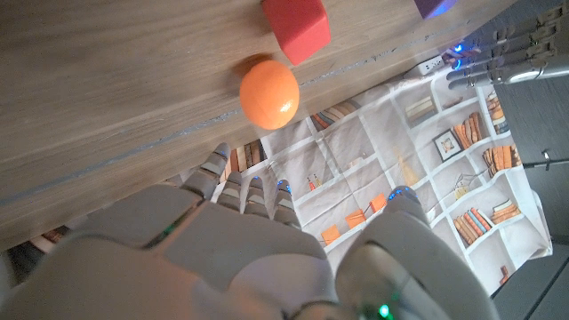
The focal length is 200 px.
Q: Would a ruler show the ball as wider than 52 millimeters? Yes or no?
A: Yes.
Q: what is distance of the red block to the camera
Measure in millimeters. No need to be exact. Tell me briefly.
A: 151 millimeters or so.
Q: If I'm looking through this camera, how far away is the ball (millimeters)? No need to be exact. Tell me briefly.
A: Close to 214 millimeters.
